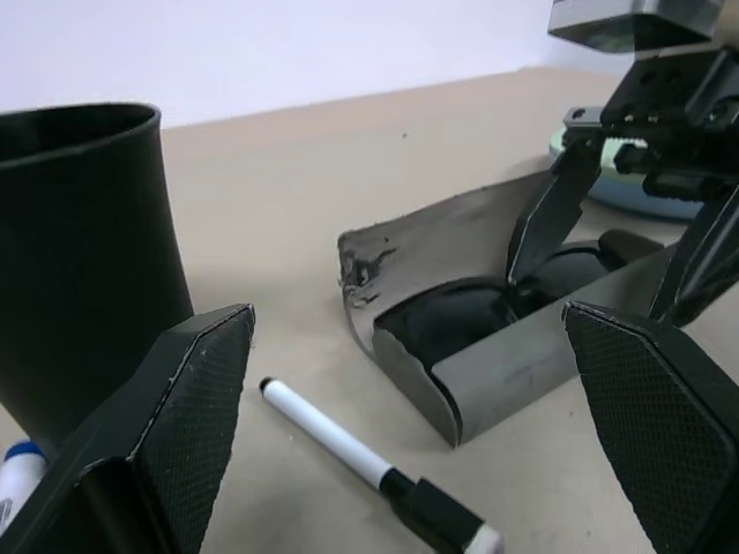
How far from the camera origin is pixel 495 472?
156 millimetres

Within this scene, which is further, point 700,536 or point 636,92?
point 636,92

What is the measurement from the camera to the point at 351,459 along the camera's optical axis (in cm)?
15.9

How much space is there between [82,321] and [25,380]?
2.6cm

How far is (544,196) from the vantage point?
21.1cm

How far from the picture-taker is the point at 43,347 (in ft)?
0.438

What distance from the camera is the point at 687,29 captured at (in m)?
0.145

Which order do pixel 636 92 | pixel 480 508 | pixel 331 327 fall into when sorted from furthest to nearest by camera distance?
pixel 331 327, pixel 636 92, pixel 480 508

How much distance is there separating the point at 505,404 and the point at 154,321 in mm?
131

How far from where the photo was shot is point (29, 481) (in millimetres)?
159

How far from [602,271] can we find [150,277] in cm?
19.4

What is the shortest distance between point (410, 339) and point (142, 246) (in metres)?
0.103

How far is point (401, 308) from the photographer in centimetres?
20.5

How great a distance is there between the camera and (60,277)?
0.126 meters

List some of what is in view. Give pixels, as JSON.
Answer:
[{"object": "blue-capped marker", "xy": [14, 478]}]

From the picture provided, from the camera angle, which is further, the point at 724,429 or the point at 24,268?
the point at 24,268

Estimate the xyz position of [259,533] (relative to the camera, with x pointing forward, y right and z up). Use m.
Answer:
(0.145, -0.035, -0.082)

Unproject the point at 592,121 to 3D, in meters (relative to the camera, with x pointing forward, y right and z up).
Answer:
(0.196, 0.097, 0.068)
